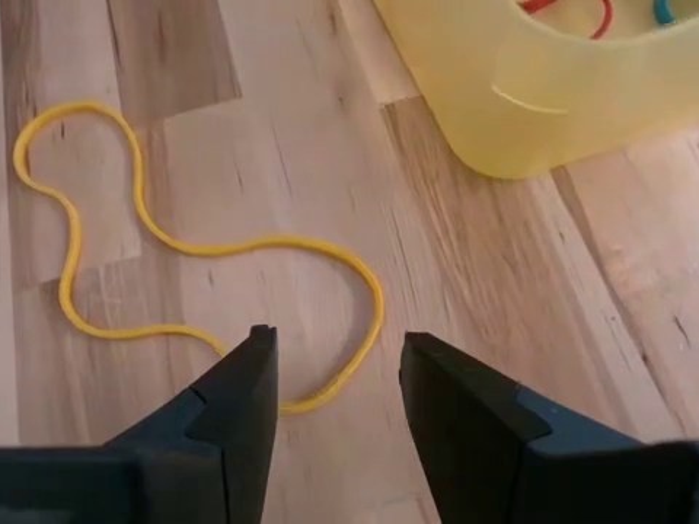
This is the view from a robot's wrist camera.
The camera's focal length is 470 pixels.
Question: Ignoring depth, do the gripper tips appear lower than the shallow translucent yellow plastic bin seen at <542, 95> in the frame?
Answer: yes

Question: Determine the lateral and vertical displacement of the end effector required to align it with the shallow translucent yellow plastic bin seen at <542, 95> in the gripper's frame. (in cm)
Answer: 4.1 cm to the right, 5.5 cm up

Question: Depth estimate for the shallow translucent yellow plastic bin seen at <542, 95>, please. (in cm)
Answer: 10.0 cm

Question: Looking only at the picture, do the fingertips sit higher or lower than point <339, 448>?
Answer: higher

